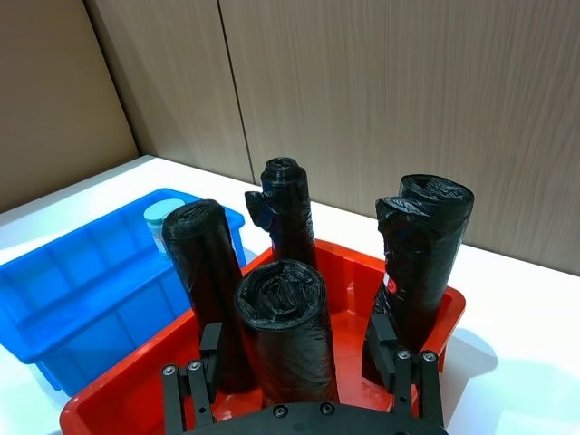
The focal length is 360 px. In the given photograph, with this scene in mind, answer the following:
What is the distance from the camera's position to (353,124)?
1.516 feet

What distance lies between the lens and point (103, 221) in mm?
459

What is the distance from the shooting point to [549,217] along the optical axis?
0.36m

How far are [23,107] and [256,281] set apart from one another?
77.4 cm

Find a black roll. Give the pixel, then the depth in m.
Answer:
(285, 330), 0.143 m

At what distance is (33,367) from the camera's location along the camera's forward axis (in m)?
0.35

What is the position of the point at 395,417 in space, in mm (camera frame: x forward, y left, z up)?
(110, -33, -62)

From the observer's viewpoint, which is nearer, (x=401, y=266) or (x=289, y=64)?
(x=401, y=266)

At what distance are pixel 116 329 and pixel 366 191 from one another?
34.8 cm

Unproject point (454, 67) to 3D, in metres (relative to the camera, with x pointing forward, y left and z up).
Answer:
(0.352, -0.165, 0.150)

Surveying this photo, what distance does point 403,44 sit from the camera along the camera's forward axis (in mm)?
374

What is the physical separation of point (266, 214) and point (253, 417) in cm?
20.0

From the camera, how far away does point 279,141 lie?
568 millimetres

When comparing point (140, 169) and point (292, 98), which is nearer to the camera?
point (292, 98)

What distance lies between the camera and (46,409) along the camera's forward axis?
0.31 meters

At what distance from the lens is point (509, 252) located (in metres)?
0.40

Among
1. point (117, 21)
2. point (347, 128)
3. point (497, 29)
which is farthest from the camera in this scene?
point (117, 21)

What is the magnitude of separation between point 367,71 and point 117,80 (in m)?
0.64
